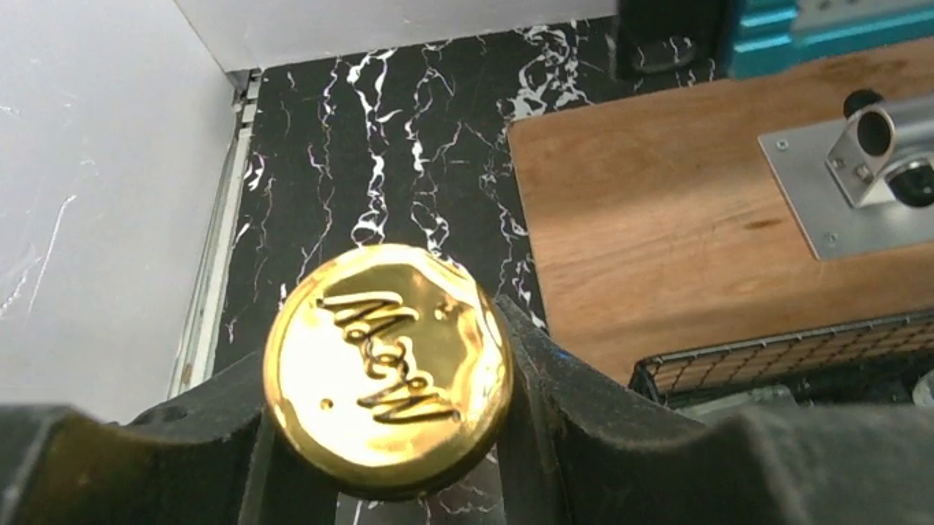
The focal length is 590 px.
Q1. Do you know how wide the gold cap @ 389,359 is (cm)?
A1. 3 cm

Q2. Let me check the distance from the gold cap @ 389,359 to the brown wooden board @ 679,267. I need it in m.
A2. 0.34 m

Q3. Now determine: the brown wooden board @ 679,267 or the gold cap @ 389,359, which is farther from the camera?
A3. The brown wooden board

